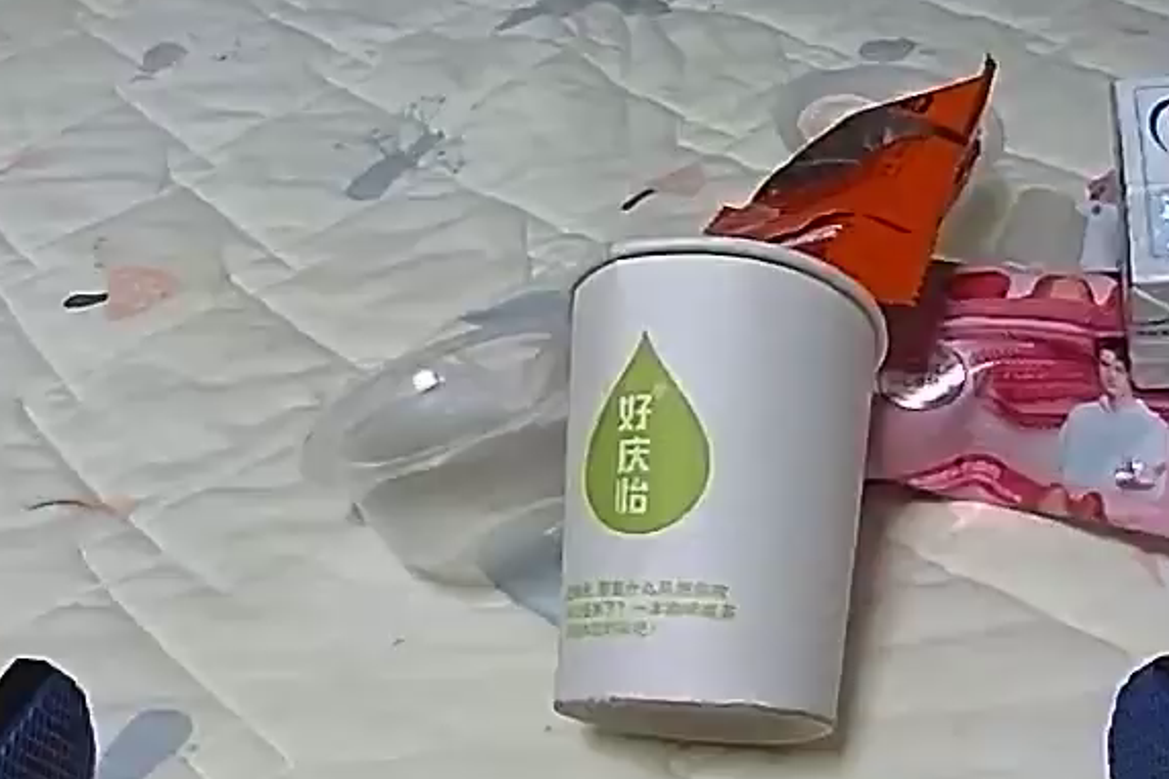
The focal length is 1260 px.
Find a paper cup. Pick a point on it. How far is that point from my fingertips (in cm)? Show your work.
Where the fingertips would meet: at (585, 645), depth ≈ 13.1 cm
Paper cup: at (722, 369), depth ≈ 22.0 cm
Forward = object depth − fingertip depth = 22.0 − 13.1 = 8.9 cm
Right of the fingertips ≈ 2.4 cm
Down from the fingertips ≈ -2.6 cm
Distance = √(forward² + right² + down²) = √(8.9² + 2.4² + (-2.6)²) = 9.6 cm
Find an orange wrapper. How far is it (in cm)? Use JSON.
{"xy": [871, 193], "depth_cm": 28.2}
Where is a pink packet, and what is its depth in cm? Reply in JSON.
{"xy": [1006, 395], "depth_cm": 27.1}
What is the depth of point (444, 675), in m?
0.259
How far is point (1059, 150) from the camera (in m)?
0.411
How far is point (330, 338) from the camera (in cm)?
35.2
